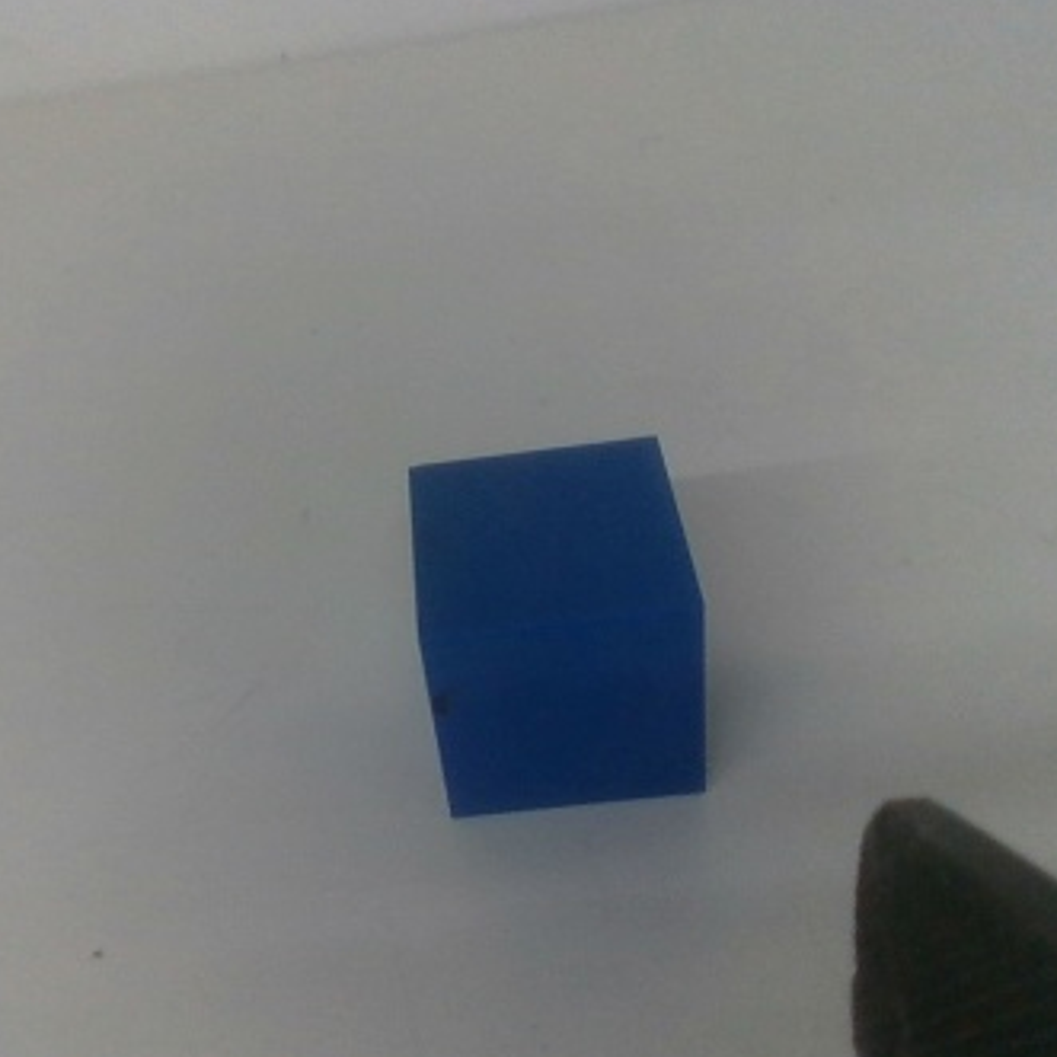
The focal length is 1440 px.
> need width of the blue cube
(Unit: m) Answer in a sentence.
Width-wise, the blue cube comes in at 0.046 meters.
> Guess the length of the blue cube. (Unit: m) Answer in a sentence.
At full length, the blue cube measures close to 0.065 meters.
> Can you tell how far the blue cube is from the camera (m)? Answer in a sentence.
The estimated depth of the blue cube from the camera is 0.234 meters.
